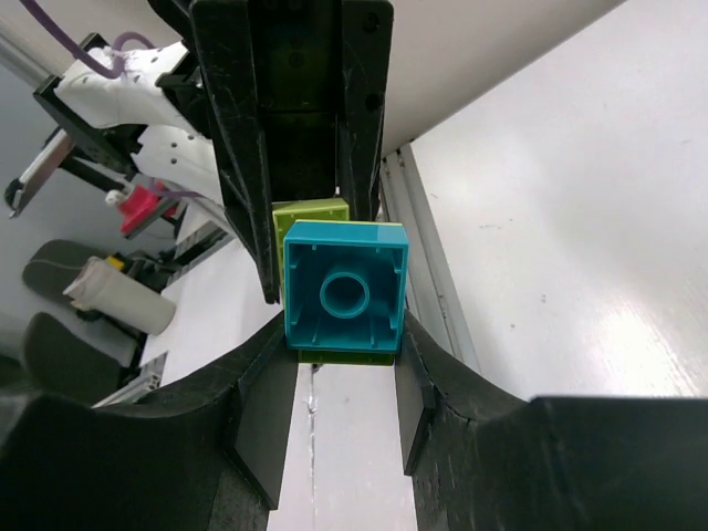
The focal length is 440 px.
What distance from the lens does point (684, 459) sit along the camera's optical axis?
0.102 ft

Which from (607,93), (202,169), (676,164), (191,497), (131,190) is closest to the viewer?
(191,497)

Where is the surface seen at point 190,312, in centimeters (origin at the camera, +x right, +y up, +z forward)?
(-34.7, -10.0, 86.8)

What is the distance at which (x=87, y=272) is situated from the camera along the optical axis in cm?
78.5

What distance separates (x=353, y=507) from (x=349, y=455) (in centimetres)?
5.2

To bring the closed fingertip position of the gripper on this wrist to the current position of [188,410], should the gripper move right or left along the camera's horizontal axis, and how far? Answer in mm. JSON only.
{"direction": "left", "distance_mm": 19}

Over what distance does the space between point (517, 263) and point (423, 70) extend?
15.75 inches

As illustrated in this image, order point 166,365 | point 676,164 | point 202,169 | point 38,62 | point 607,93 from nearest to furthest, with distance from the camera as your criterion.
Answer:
point 676,164
point 202,169
point 607,93
point 38,62
point 166,365

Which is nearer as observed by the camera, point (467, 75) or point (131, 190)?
point (467, 75)

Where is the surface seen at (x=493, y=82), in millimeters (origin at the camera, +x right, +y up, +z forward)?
(220, 304, 729)

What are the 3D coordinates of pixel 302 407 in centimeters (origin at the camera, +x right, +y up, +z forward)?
(-7.7, -18.3, 54.8)

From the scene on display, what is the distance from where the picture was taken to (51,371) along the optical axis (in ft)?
5.28

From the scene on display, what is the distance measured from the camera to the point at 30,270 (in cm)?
243.3

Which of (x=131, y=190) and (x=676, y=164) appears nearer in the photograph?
(x=676, y=164)

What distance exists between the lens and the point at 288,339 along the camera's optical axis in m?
0.12

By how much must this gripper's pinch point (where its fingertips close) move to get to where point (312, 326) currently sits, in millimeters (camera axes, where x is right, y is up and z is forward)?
(-9, 1, -25)

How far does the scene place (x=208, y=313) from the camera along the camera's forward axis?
819 mm

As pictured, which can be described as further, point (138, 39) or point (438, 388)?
point (138, 39)

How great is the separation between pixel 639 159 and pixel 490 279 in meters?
0.20

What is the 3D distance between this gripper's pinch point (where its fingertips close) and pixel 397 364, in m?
0.03

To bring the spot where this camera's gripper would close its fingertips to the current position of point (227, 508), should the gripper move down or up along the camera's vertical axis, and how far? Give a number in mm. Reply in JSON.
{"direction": "down", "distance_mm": 23}

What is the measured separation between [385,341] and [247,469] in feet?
0.17

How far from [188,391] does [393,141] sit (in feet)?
2.48

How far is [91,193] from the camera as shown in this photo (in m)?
2.45

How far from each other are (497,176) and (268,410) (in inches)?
20.80

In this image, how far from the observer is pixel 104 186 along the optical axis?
1351 mm

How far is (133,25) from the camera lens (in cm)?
58.9
